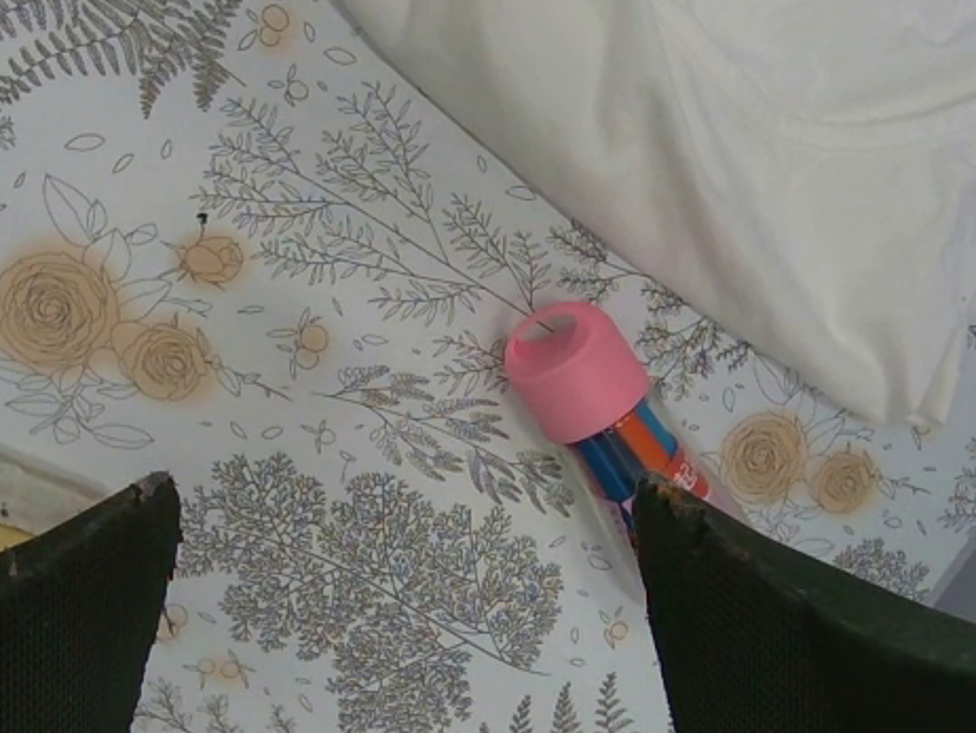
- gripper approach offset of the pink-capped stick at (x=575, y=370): 9.9 centimetres.
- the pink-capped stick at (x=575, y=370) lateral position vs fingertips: Right: 5.6 centimetres.
